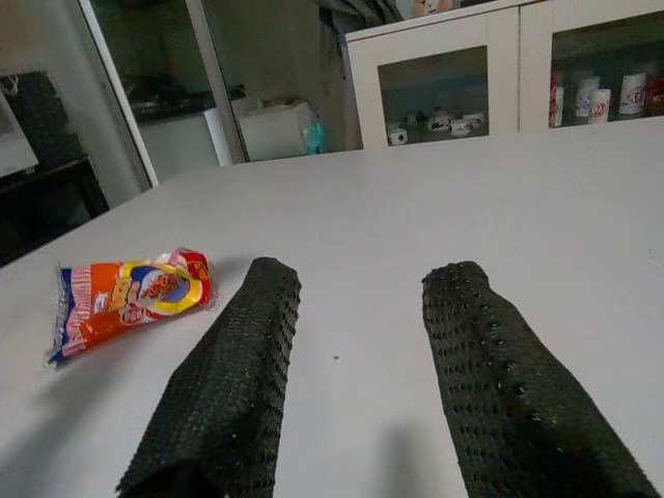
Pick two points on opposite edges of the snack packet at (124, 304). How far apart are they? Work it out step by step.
Real span ~ 12.2 cm
Edge pixels: (57, 315), (211, 291)
Span in the image = sqrt((211 - 57)**2 + (315 - 291)**2) = 156 px
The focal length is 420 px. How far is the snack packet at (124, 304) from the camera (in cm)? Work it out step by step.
Depth = focal length * real span / span in the image = 420 * 12.2 / 156 = 32.8 cm
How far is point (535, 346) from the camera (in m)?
0.07
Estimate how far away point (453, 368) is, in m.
0.08
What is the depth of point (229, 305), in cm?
7.8
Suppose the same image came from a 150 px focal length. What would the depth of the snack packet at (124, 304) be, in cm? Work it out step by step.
Depth = focal length * real span / span in the image = 150 * 12.2 / 156 = 11.7 cm
